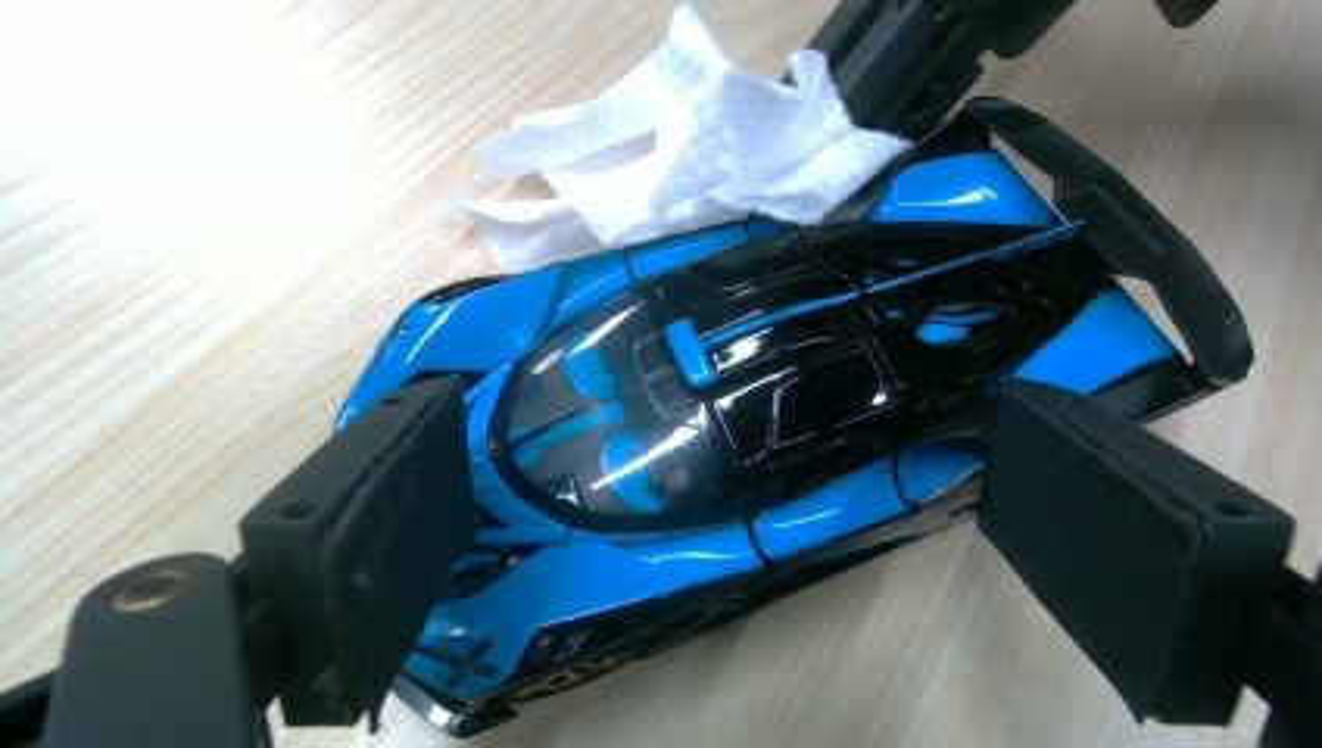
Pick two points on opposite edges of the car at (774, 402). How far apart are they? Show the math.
Real span ≈ 5.6 cm
Edge pixels: (700, 233), (845, 564)
Apparent span = √((845 − 700)² + (564 − 233)²) = 361 px
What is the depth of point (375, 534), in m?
0.065
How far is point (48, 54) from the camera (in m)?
0.187
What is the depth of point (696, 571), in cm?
8.6
